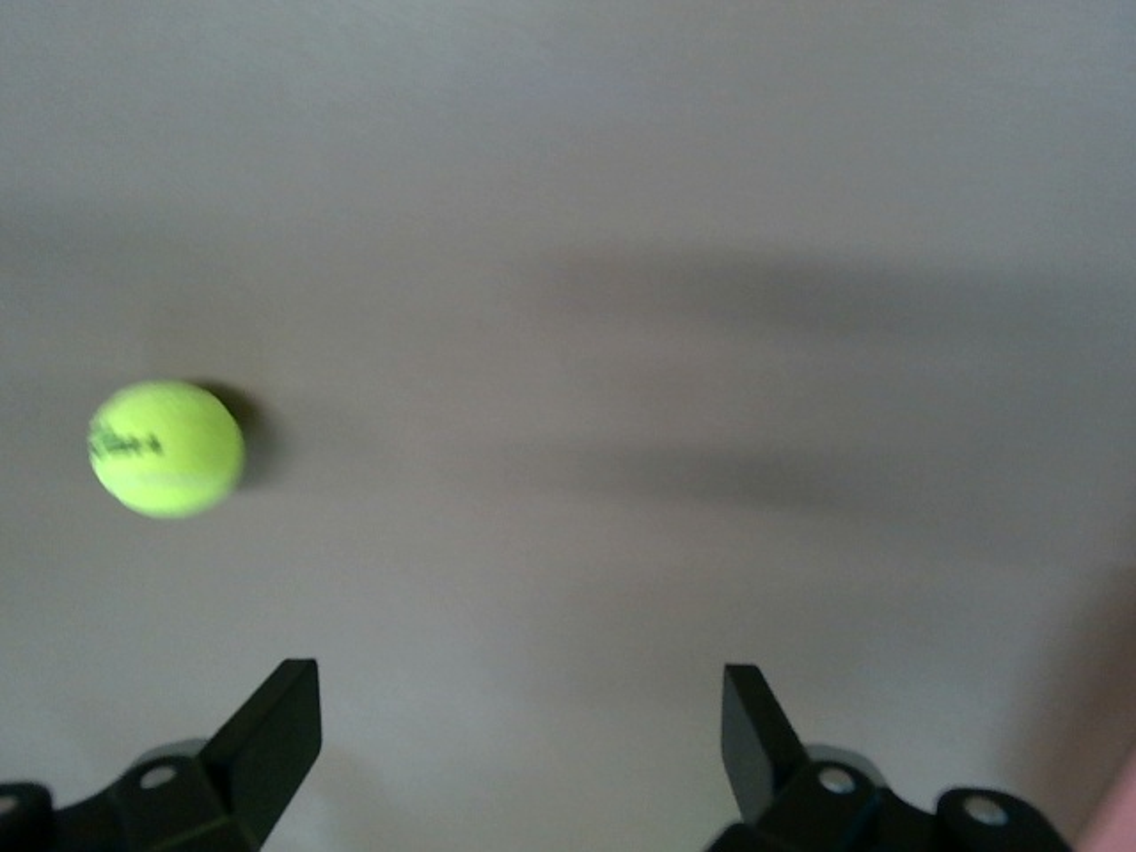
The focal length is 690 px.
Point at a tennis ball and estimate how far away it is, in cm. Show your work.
Location: (164, 442)
Edges: (166, 382), (166, 517)
Size in pixels = 517 - 382 = 135 px
Physical size ≈ 6.6 cm
Depth = focal length * physical size / size in pixels = 690 * 6.6 / 135 = 33.7 cm
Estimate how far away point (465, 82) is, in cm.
29.8
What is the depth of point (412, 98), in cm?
30.1
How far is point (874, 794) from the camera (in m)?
0.101
